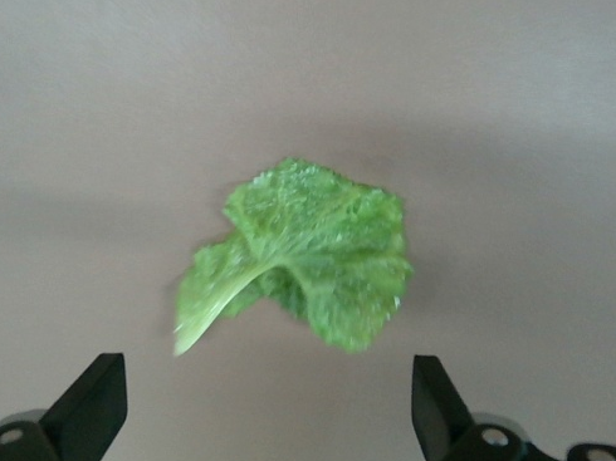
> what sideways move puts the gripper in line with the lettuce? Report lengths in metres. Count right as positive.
+0.017
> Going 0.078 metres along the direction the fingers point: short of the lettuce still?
Yep
